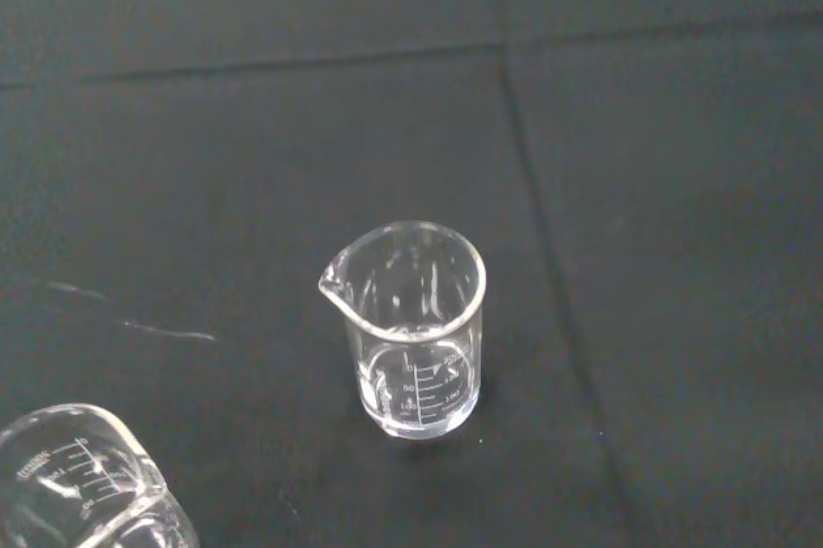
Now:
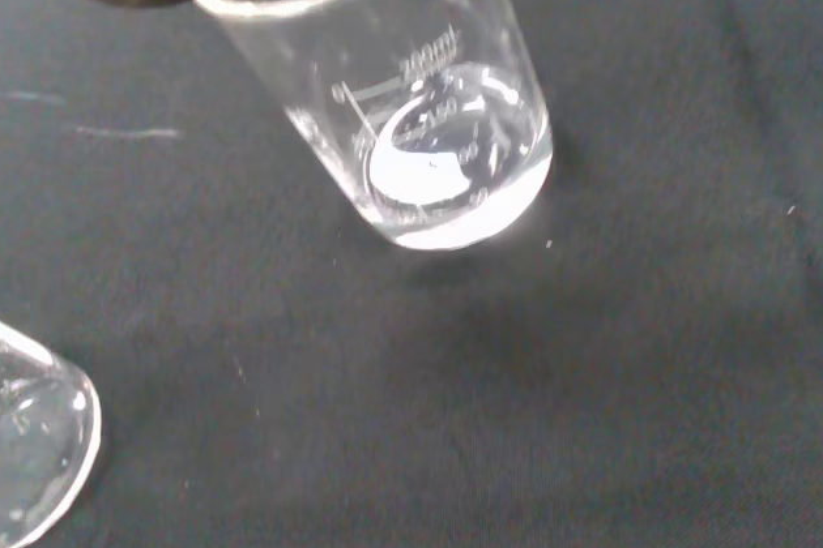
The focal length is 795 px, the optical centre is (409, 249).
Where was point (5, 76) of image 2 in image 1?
[47, 268]
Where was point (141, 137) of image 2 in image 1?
[186, 337]
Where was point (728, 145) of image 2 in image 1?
[569, 394]
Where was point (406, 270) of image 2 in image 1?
[396, 451]
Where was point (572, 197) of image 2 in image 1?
[490, 415]
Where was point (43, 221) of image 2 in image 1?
[112, 393]
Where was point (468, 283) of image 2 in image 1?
[434, 462]
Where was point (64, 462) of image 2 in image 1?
out of view
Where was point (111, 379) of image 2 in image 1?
[195, 513]
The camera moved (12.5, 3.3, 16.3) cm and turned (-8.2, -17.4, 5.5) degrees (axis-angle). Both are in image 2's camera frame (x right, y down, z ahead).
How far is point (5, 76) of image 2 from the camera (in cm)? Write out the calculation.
Match in image 1: (47, 268)
Lens distortion: small
Without the rotation = (47, 268) rotated by (8.2, 17.4, -5.5) degrees = (307, 177)
Parallax in x = 307 - 5 = 302 px
Pixels from centre = 307 - 409 = -102 px
Depth = (focal length × move right - pixels from centre × move ahead) / parallax = (795 × 12.5 - (-102) × 16.3) / 302 = (9937.5 - (-1662.6)) / 302 = 11600.1 / 302 = 38.4 cm
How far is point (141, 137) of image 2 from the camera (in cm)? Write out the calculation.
Match in image 1: (186, 337)
Lens distortion: small
Without the rotation = (186, 337) rotated by (8.2, 17.4, -5.5) degrees = (437, 230)
Parallax in x = 437 - 141 = 296 px
Pixels from centre = 437 - 409 = 28 px
Depth = (focal length × move right - pixels from centre × move ahead) / parallax = (795 × 12.5 - 28 × 16.3) / 296 = (9937.5 - 456.4) / 296 = 9481.1 / 296 = 32.0 cm
